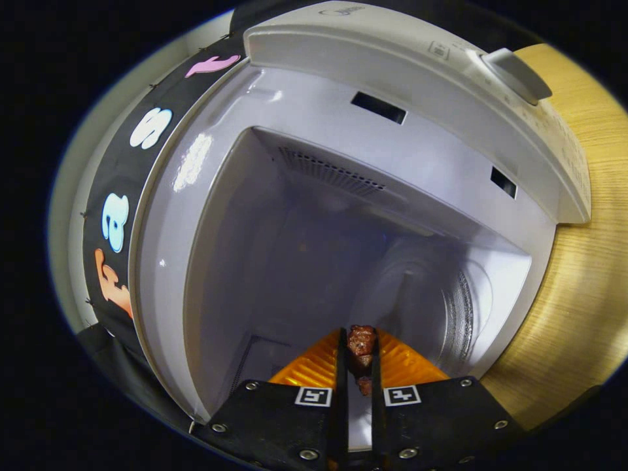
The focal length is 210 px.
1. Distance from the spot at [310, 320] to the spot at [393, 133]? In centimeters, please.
32.5
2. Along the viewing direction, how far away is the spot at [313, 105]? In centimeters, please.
6.9
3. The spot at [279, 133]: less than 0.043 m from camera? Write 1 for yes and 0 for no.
0
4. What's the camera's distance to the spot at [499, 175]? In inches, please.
2.8
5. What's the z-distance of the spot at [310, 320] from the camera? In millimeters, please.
323
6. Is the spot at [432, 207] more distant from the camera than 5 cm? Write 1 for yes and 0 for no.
1
